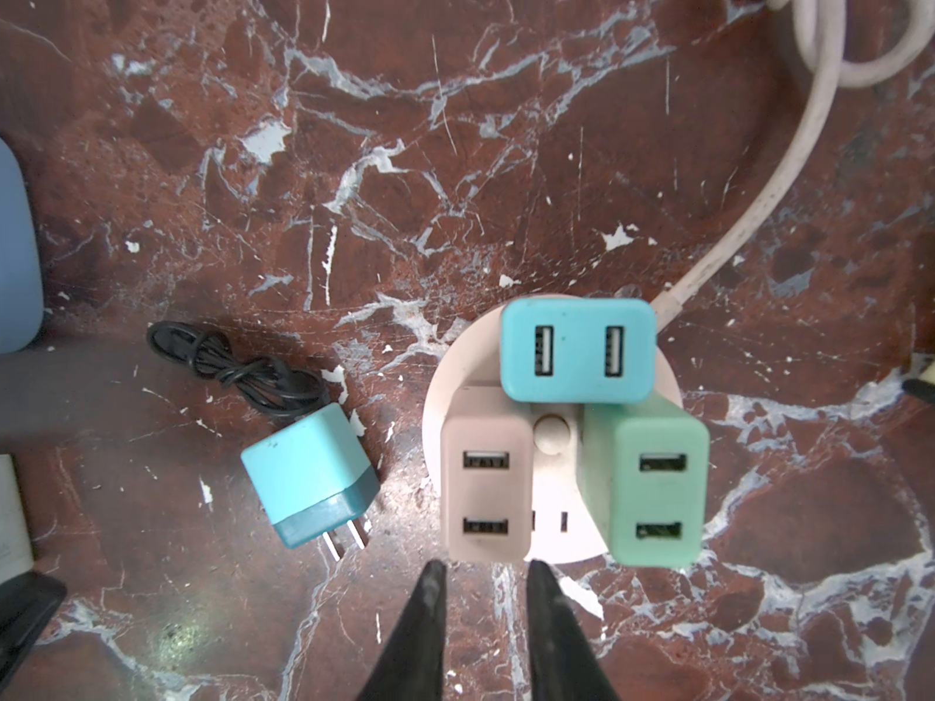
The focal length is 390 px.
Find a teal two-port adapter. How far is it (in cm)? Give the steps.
Pixel: (575, 346)
Edges: (499, 349), (655, 351)
Size in the image = sqrt((655 - 499)^2 + (351 - 349)^2) = 156 px
Real size: about 4.0 cm
Distance from the camera = focal length * real size / size in the image = 390 * 4.0 / 156 = 10.0 cm
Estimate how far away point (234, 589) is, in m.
0.201
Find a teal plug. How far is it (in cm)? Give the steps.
Pixel: (315, 480)
Edges: (286, 427), (338, 526)
Size in the image = sqrt((338 - 286)^2 + (526 - 427)^2) = 112 px
Real size: about 4.4 cm
Distance from the camera = focal length * real size / size in the image = 390 * 4.4 / 112 = 15.3 cm
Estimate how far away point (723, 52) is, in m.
0.159
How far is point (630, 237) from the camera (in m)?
0.170
